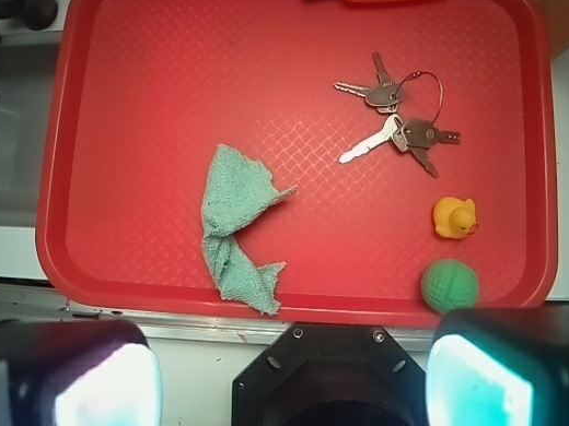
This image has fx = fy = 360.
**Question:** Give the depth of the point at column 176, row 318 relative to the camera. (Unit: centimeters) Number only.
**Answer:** 29.3

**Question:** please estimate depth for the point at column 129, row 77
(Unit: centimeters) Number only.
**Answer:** 31.2

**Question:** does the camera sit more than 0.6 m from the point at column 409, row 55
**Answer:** No.

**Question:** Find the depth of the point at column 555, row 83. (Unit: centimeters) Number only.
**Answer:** 30.3

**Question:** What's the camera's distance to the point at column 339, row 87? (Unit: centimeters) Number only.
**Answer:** 30.5

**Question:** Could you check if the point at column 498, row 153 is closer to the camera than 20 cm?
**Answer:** No.

